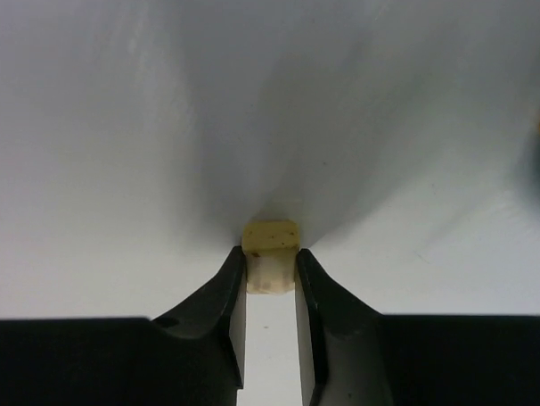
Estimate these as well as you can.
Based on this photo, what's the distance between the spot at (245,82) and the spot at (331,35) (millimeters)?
Somewhere around 27 mm.
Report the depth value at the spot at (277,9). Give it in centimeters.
Around 9 cm.
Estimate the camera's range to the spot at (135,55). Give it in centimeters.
Depth: 10 cm.
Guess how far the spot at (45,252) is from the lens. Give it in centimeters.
Close to 15 cm.
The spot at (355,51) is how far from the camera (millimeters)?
97 mm from the camera.
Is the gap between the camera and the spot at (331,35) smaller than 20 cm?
yes
